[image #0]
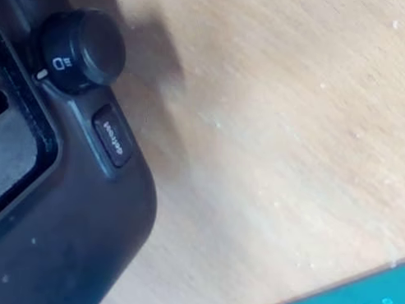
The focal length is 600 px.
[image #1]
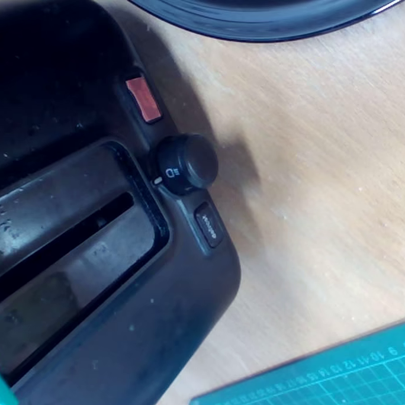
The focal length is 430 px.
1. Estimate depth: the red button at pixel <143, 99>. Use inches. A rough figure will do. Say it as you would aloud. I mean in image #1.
Ten inches
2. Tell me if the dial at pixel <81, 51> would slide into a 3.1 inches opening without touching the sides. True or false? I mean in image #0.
True
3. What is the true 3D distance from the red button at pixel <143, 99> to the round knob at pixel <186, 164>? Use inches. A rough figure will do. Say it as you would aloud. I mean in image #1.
Two inches
